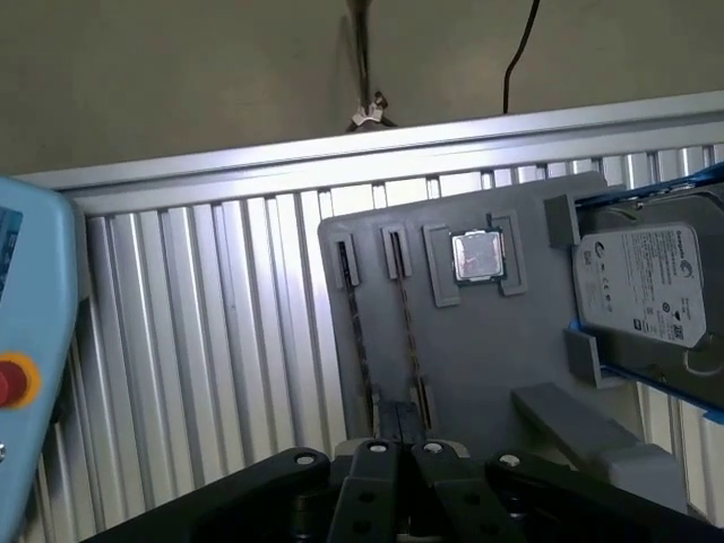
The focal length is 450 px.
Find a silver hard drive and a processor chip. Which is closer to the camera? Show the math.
Silver hard drive: pixel (644, 277), depth ≈ 23.3 cm
Processor chip: pixel (476, 253), depth ≈ 30.3 cm
Compare the depths: 23.3 < 30.3
Answer: silver hard drive
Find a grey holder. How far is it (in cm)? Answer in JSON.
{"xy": [474, 351], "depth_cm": 31.9}
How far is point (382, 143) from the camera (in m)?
0.320
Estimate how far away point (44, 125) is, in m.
1.067
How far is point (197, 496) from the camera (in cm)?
9.0
